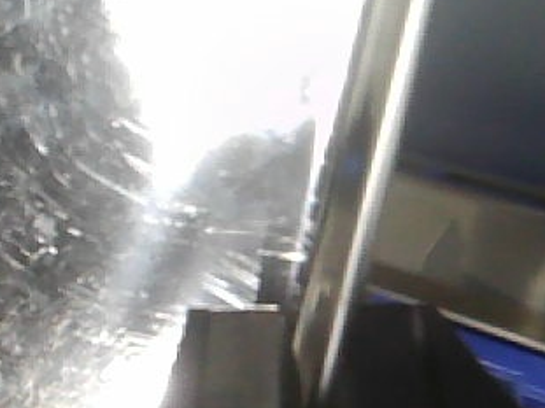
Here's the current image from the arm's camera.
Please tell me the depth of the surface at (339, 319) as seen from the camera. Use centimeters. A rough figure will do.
11
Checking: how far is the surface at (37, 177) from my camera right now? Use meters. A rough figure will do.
0.15
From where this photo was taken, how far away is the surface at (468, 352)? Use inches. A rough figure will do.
4
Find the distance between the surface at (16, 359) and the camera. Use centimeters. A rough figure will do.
16
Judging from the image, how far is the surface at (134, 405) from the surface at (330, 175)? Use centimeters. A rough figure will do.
5
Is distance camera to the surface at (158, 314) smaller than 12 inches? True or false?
True.
